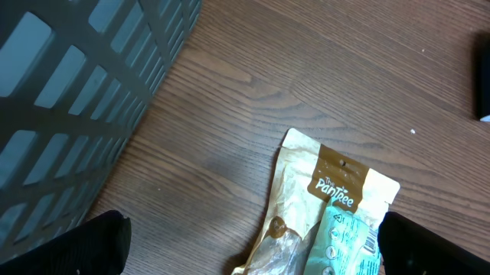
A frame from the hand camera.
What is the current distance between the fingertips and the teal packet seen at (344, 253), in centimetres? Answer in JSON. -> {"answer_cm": 20.2}
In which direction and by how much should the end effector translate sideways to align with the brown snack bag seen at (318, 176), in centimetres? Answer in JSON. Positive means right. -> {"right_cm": 8.2}
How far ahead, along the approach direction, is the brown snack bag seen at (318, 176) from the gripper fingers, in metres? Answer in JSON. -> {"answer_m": 0.163}
